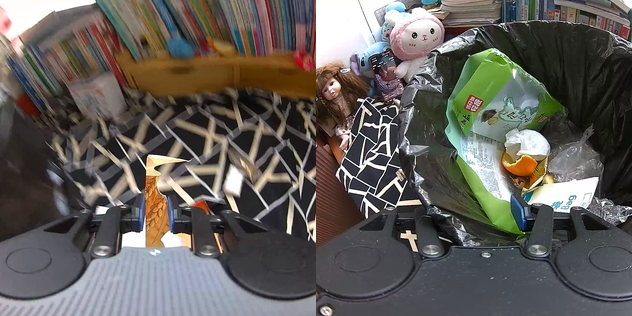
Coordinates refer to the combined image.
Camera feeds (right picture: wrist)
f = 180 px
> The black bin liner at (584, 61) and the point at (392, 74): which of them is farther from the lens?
The point at (392, 74)
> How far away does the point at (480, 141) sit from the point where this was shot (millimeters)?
About 245mm
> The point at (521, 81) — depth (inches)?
About 7.8in
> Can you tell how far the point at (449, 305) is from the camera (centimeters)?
About 3.8cm
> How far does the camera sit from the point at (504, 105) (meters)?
About 0.211m
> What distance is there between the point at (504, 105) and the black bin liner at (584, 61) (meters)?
About 0.131m
